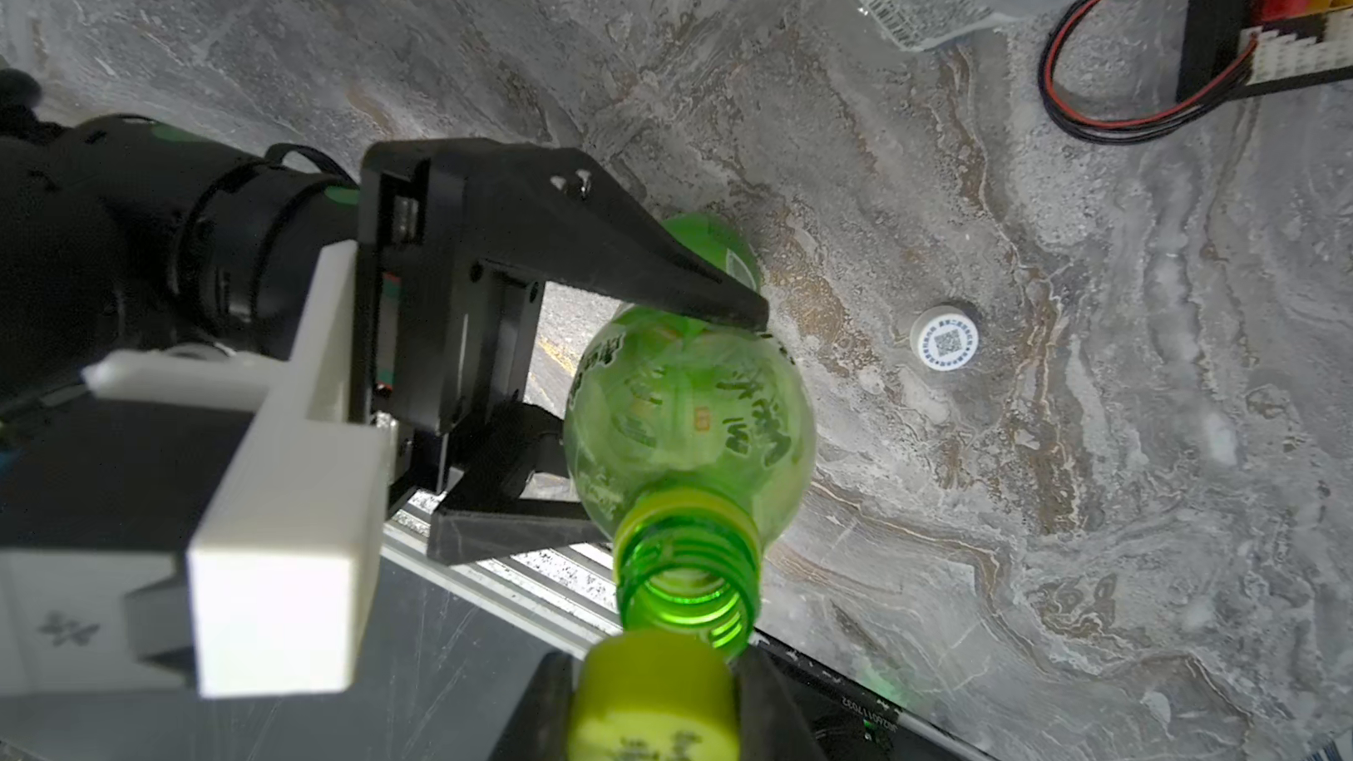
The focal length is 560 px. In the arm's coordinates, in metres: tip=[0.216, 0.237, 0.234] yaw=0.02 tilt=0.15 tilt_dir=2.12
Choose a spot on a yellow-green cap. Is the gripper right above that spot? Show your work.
Yellow-green cap: pixel (644, 758)
Going straight down, the gripper lands at: (661, 685)
Error right in the picture ≈ -0.001 m
Error up in the picture ≈ 0.002 m
Picture right, in the arm's axes = (cos(yaw), sin(yaw)) = (cos(0.02), sin(0.02)) = (1.000, 0.020)
Picture up, in the arm's axes = (-sin(yaw), cos(yaw)) = (-0.020, 1.000)
Move = error right × picture right + error up × picture up = -0.001 × (1.000, 0.020) + 0.002 × (-0.020, 1.000) = (-0.001, 0.002) m
Target = tip + move = (0.216, 0.237) + (-0.001, 0.002) = (0.215, 0.239) m
Distance to move = √((-0.001)² + 0.002²) = 0.002 m
Lined up (within 0.02 m)? 0.002 < 0.02, so yes
